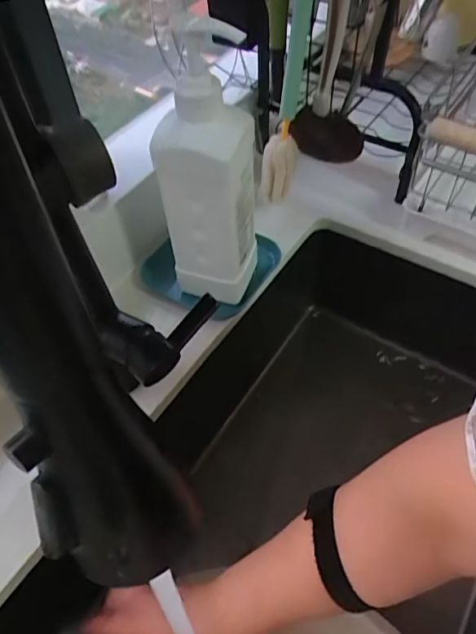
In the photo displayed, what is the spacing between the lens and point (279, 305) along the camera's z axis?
0.830 metres

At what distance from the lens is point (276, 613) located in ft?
1.251

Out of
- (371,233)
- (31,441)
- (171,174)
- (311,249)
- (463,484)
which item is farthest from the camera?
(311,249)

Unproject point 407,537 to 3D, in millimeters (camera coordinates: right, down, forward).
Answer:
(110, 143, 320)

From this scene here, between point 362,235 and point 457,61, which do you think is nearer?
point 362,235

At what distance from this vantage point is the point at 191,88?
40.0 cm

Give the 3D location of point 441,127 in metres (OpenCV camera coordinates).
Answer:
(0.188, -0.175, 0.454)

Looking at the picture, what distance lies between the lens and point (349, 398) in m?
0.757

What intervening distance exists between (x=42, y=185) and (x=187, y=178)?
13.9 cm

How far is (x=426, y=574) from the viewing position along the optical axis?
1.084 feet

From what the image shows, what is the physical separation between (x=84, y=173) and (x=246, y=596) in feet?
1.121

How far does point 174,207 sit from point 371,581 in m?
0.354

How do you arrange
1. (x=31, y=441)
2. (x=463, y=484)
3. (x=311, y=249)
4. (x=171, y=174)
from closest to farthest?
(x=31, y=441), (x=463, y=484), (x=171, y=174), (x=311, y=249)

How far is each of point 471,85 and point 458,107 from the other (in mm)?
36

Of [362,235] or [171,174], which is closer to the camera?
[171,174]

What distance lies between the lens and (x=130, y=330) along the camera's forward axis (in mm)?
429

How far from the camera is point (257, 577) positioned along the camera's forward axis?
39.2 centimetres

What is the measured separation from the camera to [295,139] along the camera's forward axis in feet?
1.922

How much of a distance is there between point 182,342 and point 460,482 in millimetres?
237

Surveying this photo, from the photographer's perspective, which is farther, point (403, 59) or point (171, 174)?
point (403, 59)

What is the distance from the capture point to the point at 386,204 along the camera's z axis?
0.659 m

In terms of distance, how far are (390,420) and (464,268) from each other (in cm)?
25.2

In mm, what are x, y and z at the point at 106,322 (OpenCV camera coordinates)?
(-113, 5, 424)
